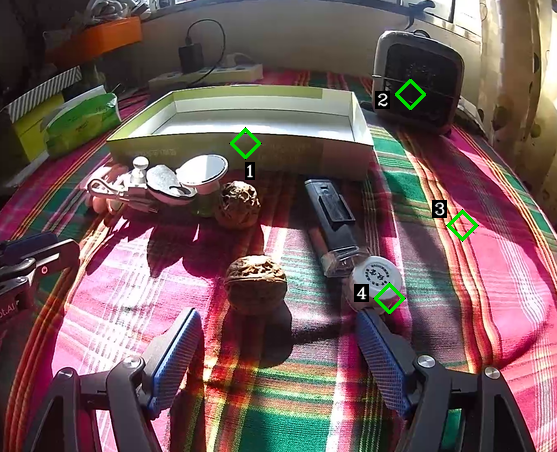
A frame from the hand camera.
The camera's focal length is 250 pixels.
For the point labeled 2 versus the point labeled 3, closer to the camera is the point labeled 3.
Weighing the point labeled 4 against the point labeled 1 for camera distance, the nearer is the point labeled 4.
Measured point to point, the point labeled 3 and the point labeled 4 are 0.12m apart.
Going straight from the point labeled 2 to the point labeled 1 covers 0.23m.
